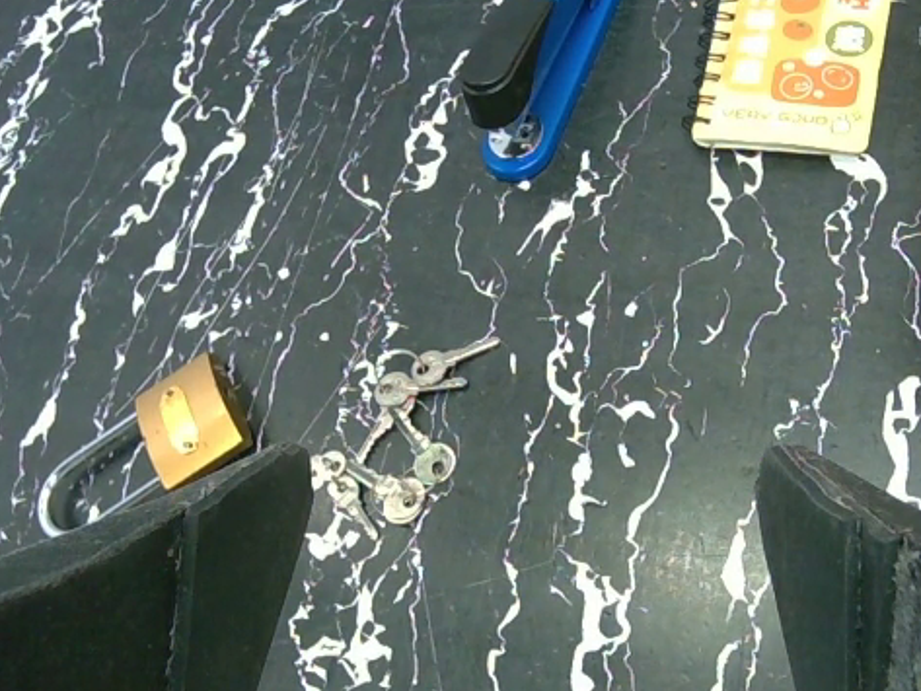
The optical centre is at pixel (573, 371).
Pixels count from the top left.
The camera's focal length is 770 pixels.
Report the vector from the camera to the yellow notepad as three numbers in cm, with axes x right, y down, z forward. (10.5, -15.2, 36.2)
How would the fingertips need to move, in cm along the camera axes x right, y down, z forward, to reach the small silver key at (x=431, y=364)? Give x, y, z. (-5.9, -2.0, 21.1)
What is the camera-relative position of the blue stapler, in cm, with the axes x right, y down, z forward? (-2.0, -14.3, 34.8)
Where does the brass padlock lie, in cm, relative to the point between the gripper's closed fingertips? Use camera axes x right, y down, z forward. (-17.6, 0.8, 21.6)
